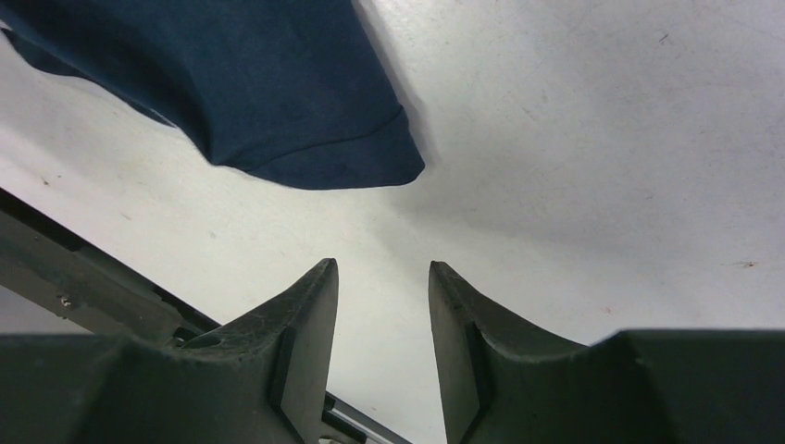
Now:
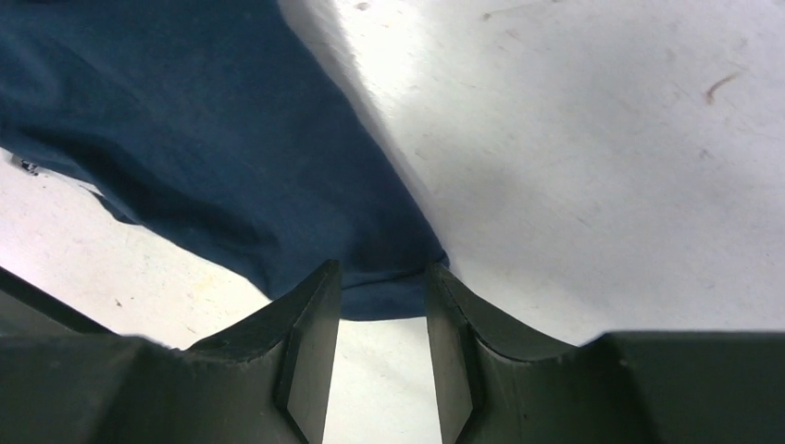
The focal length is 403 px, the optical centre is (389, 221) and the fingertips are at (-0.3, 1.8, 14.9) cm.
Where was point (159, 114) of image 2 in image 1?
out of view
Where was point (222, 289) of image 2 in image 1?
[155, 172]
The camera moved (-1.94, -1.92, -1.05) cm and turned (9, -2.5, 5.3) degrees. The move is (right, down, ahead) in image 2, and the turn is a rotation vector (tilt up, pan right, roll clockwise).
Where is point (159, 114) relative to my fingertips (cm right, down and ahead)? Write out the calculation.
Same point in image 1: out of view, so can't triangulate
Estimated depth ≈ 14.4 cm
Right of the camera = (x − centre x) × depth / focal length = (159 − 389) × 14.4 / 403 = -8.2 cm
Down from the camera = (y − centre y) × depth / focal length = (114 − 221) × 14.4 / 403 = -3.8 cm
From the fingertips = (right, down, depth) − fingertips = (-8.2, -3.8, 14.4) − (-0.3, 1.8, 14.9) = (-7.9, -5.6, -0.5) cm
Would closing now pinch that exact spot? no
